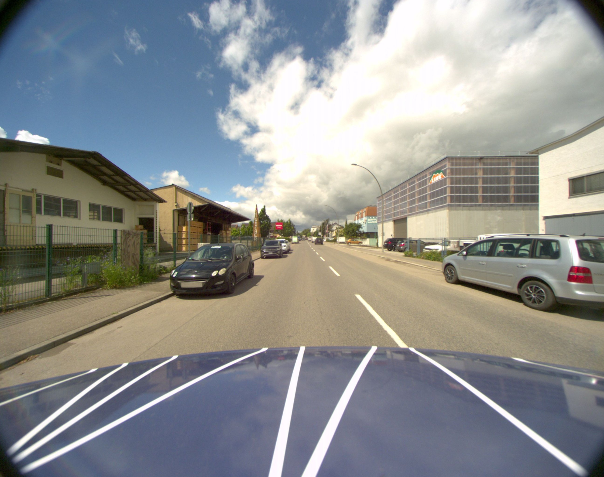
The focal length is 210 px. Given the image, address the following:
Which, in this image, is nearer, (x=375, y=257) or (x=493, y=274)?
(x=493, y=274)

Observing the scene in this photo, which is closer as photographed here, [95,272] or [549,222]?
[95,272]

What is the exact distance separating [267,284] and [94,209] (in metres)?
20.4

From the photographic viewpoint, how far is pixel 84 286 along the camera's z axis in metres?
5.83

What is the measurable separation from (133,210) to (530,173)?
158 feet

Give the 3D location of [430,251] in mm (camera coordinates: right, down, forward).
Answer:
(9592, 817, 16016)

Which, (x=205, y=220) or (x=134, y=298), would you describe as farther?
(x=205, y=220)

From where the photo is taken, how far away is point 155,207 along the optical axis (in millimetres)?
18832

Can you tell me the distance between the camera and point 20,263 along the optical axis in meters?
9.87

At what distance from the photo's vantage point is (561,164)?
16.8m

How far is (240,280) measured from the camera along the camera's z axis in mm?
7059

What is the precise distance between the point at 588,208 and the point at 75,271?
2848cm

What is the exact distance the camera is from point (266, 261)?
16334mm

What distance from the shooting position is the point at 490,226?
1094 inches

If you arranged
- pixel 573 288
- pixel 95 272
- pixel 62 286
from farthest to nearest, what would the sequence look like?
pixel 95 272, pixel 62 286, pixel 573 288

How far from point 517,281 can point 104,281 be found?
10.7 metres

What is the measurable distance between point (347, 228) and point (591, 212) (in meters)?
51.3

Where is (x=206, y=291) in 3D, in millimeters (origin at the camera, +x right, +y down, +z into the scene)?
(-2481, 1306, 5441)

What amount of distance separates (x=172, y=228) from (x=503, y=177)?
4770 cm

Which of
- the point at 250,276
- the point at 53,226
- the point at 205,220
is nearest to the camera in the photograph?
the point at 250,276

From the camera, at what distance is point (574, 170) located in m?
16.0

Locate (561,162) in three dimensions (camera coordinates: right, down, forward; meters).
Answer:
(20.51, -6.20, 16.87)

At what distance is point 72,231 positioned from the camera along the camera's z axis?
45.6 ft
